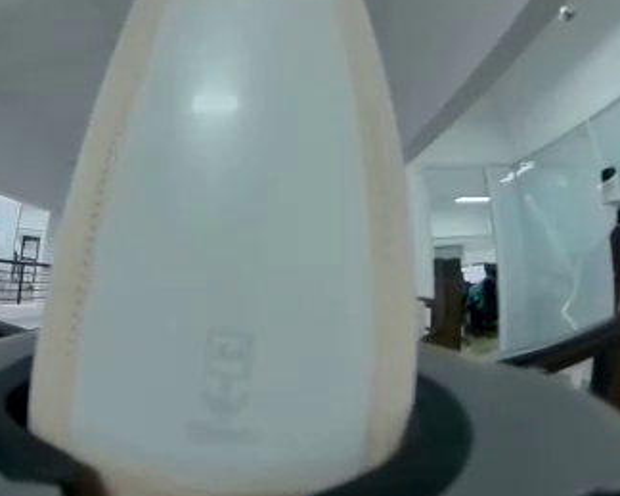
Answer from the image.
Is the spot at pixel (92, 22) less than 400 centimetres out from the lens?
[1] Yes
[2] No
1
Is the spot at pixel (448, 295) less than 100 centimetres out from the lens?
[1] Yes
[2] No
2
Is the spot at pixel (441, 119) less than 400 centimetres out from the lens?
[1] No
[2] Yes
2
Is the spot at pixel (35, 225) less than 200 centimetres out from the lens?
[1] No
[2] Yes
1
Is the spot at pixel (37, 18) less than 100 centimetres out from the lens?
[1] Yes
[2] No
2
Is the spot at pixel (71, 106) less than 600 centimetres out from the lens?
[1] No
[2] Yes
2
